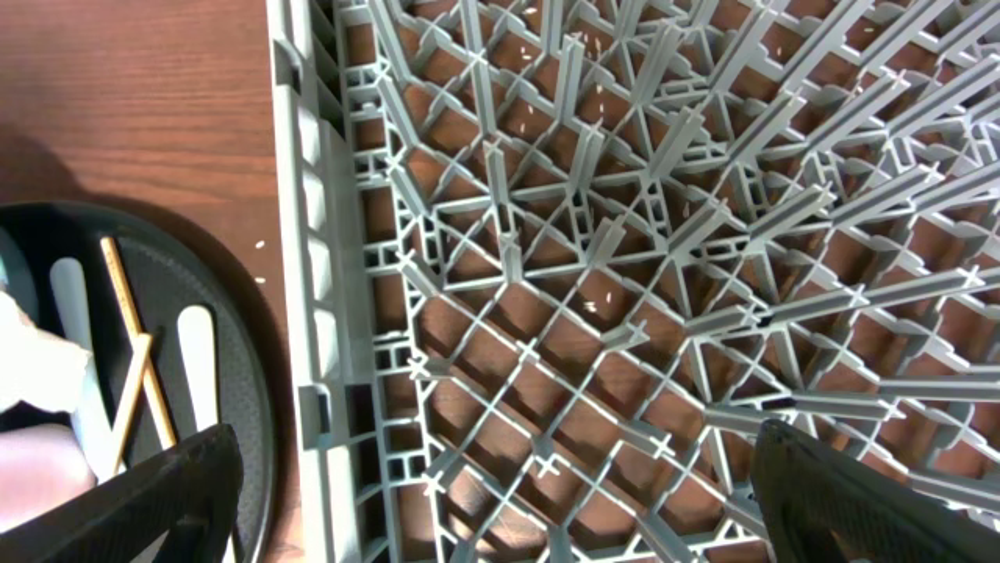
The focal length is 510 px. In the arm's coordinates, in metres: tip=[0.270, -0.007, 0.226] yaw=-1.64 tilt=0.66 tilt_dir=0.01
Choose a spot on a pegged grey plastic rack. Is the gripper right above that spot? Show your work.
Pegged grey plastic rack: pixel (641, 244)
Where the gripper would land: (517, 419)
Error right in the image ≈ 0.082 m
Error up in the image ≈ 0.112 m
Image right, in the arm's axes = (cos(yaw), sin(yaw)) = (cos(-1.64), sin(-1.64)) = (-0.069, -0.998)
Image up, in the arm's axes = (-sin(yaw), cos(yaw)) = (0.998, -0.069)
Move = error right × image right + error up × image up = 0.082 × (-0.069, -0.998) + 0.112 × (0.998, -0.069) = (0.106, -0.090) m
Target = tip + move = (0.270, -0.007) + (0.106, -0.090) = (0.376, -0.097) m
Length of the move = √(0.106² + (-0.090)²) = 0.139 m
Lined up (within 0.02 m)? 0.139 ≥ 0.02, so no
